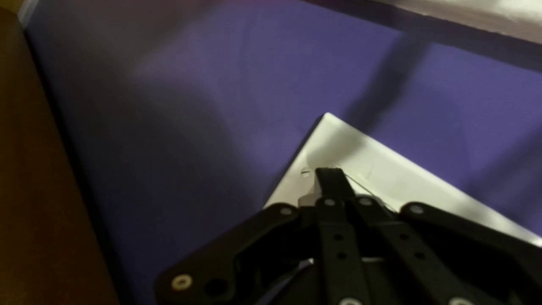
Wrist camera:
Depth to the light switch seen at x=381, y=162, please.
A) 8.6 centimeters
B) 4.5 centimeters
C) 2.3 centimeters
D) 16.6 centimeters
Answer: D
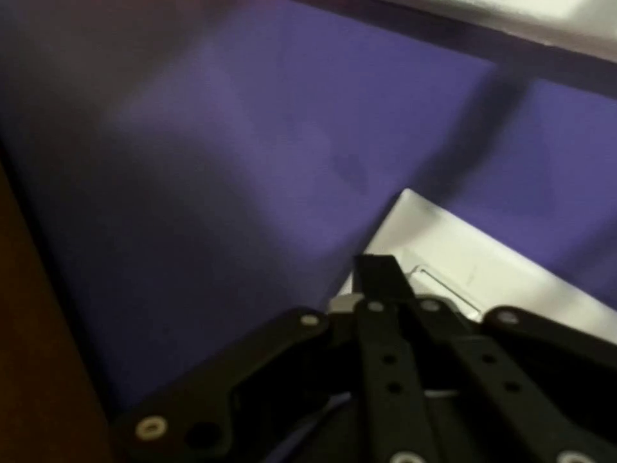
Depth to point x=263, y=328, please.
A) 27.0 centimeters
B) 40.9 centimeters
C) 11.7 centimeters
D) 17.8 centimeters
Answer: C
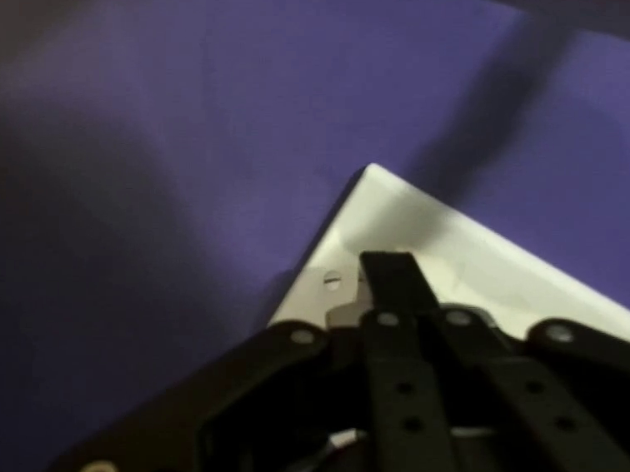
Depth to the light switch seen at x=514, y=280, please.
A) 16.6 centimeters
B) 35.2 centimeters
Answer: A
